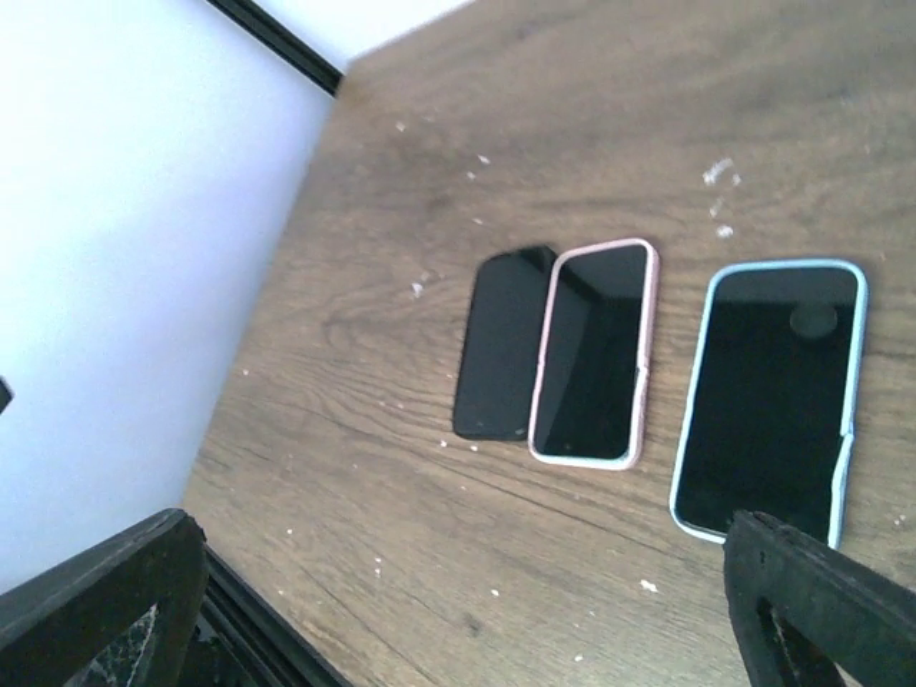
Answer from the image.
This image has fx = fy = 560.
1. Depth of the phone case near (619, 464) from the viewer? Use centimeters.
32.9
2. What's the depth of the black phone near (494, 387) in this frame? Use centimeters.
41.4
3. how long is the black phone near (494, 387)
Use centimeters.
15.2
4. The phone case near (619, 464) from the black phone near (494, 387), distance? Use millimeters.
116
